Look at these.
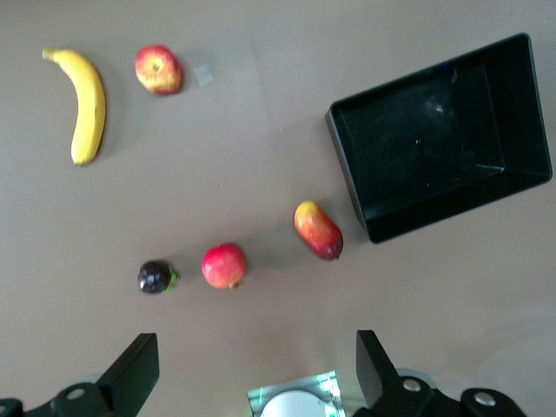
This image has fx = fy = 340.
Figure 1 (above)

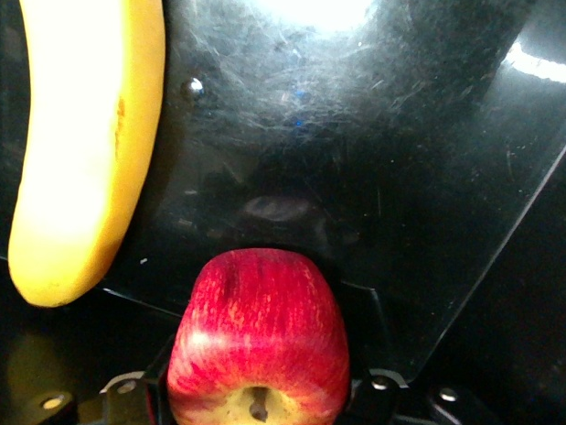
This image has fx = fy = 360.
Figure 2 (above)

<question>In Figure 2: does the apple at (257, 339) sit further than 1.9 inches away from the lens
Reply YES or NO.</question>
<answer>YES</answer>
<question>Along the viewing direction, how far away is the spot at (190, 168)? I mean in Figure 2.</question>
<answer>Around 5.8 inches.</answer>
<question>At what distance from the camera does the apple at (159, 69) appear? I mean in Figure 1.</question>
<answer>Somewhere near 20.3 inches.</answer>
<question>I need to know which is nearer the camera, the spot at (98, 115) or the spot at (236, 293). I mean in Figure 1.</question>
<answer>It looks like the spot at (98, 115) is nearer.</answer>
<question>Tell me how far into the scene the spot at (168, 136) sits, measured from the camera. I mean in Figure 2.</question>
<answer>Depth: 5.6 inches.</answer>
